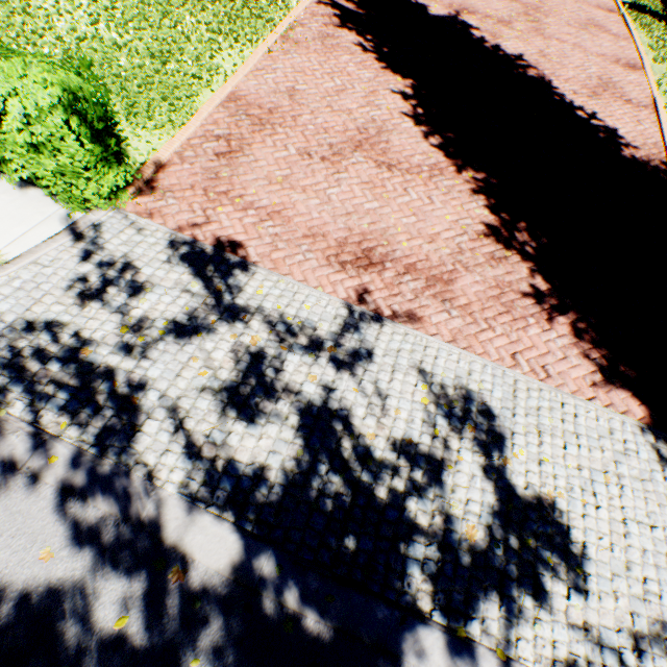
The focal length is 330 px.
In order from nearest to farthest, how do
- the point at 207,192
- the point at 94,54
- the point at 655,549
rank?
the point at 655,549
the point at 207,192
the point at 94,54

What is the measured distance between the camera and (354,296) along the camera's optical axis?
5.26 meters

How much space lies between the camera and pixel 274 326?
4695 mm

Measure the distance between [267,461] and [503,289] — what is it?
4.67 m

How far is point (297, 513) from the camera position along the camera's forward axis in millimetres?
3535

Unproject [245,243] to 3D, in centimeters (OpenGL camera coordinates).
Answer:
(-144, 147, -545)

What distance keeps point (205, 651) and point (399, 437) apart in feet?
8.95

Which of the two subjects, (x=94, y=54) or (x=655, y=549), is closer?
(x=655, y=549)

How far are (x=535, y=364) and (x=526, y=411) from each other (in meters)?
0.86

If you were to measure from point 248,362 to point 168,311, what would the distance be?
4.38ft

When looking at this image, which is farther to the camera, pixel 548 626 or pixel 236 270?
pixel 236 270

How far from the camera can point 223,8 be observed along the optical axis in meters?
8.42

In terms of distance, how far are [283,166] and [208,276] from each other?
284 centimetres

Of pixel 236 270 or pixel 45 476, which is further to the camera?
pixel 236 270

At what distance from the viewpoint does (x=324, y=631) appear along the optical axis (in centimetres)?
310

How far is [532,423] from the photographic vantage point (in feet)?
15.0

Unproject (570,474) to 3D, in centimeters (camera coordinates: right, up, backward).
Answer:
(303, -180, -426)

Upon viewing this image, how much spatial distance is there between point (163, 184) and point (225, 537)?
18.2 feet

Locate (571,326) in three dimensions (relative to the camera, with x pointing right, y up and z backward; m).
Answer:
(3.94, 0.11, -5.51)

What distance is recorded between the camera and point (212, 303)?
4719 mm

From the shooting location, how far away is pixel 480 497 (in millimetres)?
3904

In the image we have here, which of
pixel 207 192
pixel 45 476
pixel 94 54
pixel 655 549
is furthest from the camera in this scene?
pixel 94 54

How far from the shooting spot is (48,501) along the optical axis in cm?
326
